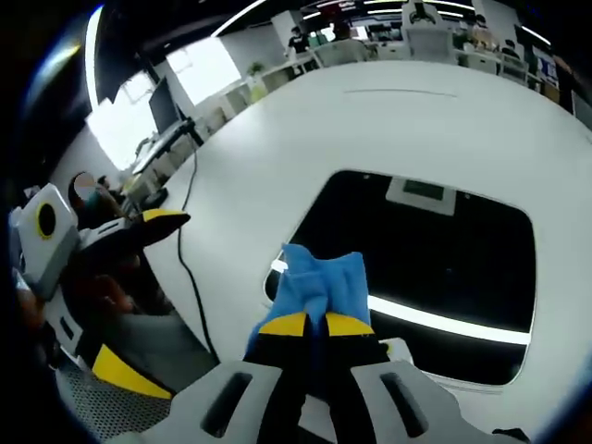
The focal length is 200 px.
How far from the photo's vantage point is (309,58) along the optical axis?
8.837ft

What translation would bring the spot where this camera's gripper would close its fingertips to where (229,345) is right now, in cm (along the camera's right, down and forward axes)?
(-7.9, 5.1, 1.4)

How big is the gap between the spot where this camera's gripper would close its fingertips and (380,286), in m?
0.044

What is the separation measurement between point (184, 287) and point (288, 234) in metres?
0.151

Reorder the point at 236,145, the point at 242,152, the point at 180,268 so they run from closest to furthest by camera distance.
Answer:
the point at 180,268 → the point at 242,152 → the point at 236,145

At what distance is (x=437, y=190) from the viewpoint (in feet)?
0.505

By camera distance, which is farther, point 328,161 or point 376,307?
point 328,161

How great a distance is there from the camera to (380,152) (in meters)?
0.222

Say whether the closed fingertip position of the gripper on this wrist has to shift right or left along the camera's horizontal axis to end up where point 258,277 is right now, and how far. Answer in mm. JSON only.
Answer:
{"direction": "left", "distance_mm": 55}

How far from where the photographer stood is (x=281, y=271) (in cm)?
16.6

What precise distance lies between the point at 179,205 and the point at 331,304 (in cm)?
37.6

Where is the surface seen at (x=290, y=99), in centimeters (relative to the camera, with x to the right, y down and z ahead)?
(-4.6, -40.6, 52.7)

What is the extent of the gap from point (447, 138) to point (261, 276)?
29.2cm

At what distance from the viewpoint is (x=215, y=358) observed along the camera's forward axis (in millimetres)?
134

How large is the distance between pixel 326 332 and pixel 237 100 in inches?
185.72

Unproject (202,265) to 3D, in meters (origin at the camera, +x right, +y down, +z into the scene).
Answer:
(-0.127, 0.049, 0.213)

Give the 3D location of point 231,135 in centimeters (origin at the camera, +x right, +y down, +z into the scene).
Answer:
(-21.4, -26.4, 49.4)

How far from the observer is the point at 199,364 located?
12.5 cm

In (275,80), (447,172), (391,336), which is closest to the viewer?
(391,336)

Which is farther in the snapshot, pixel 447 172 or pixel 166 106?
pixel 166 106

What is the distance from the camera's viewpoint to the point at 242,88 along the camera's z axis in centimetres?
330.4

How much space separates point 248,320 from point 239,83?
16.022 ft

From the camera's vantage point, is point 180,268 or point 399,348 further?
point 180,268

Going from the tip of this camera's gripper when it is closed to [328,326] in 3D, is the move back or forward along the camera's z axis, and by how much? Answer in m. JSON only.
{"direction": "back", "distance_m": 0.038}

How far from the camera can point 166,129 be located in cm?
63.5

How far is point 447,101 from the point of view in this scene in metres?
0.260

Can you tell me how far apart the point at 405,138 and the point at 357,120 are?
104 mm
